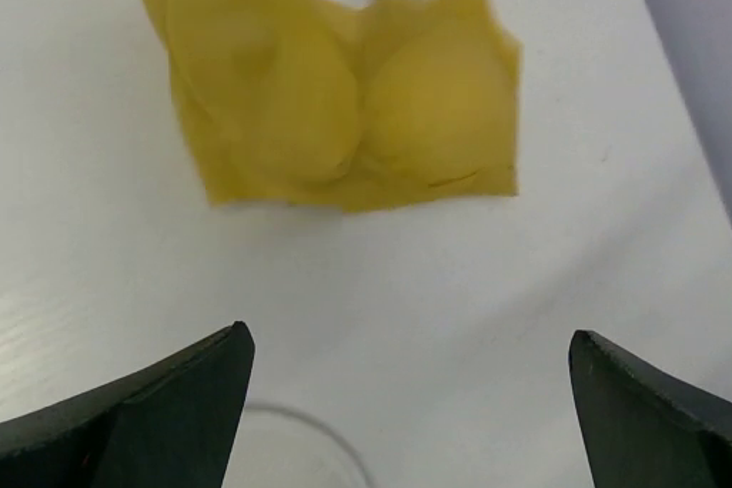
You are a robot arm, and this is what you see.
the yellow bra at (314, 102) horizontal side vs hand = left
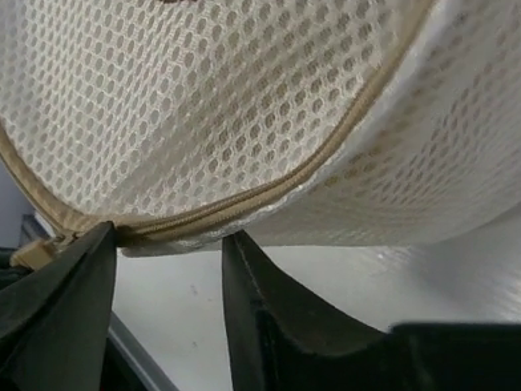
the bag at (332, 49) horizontal side vs hand = right
